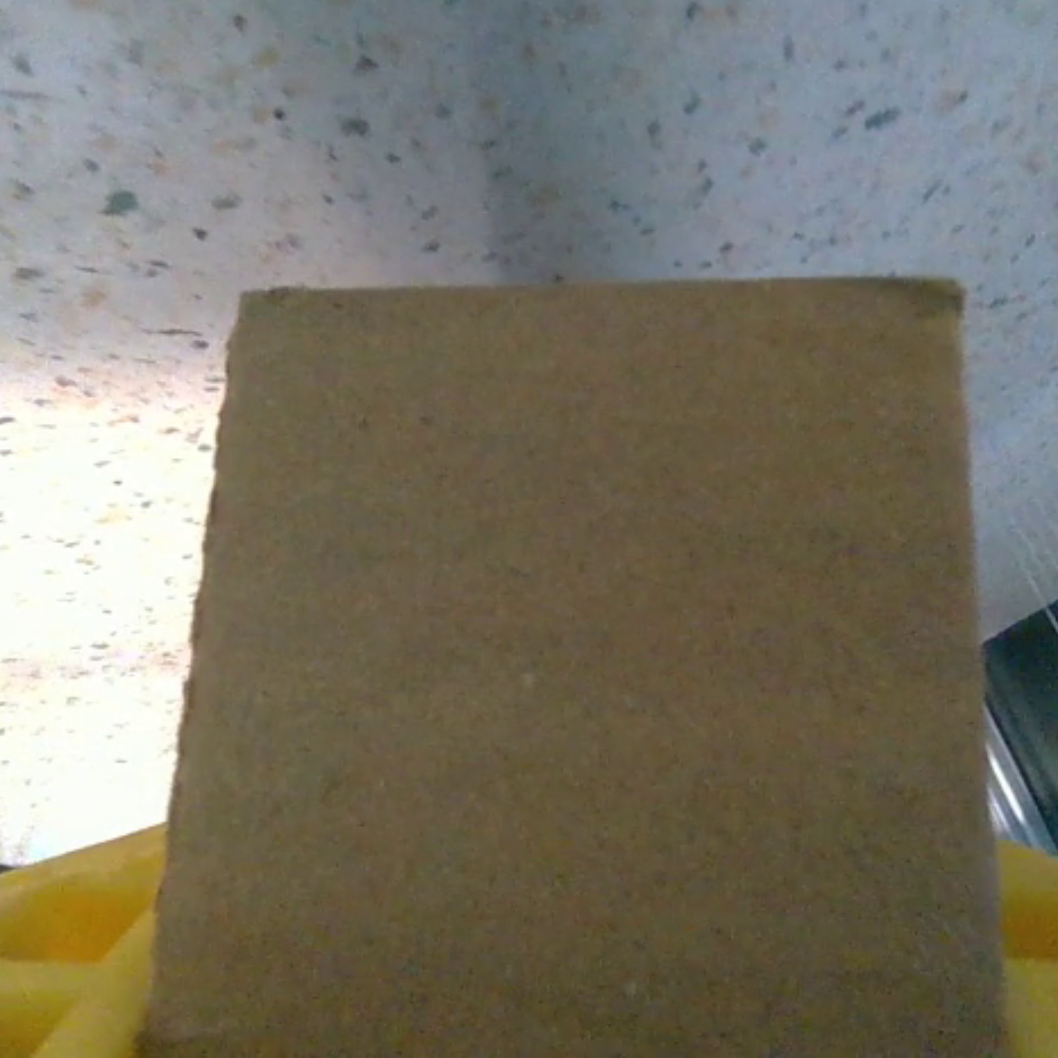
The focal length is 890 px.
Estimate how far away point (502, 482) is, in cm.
5.7
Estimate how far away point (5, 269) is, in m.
0.106
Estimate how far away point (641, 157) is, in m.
0.122
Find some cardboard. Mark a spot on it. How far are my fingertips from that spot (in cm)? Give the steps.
Where the fingertips would meet: at (549, 836), depth ≈ 9.3 cm
Cardboard: at (580, 739), depth ≈ 5.4 cm
Ahead = object depth − fingertip depth = 5.4 − 9.3 = -3.9 cm
Right of the fingertips ≈ 0.1 cm
Down from the fingertips ≈ -2.0 cm
Total distance = √(ahead² + right² + down²) = √((-3.9)² + 0.1² + (-2.0)²) = 4.4 cm
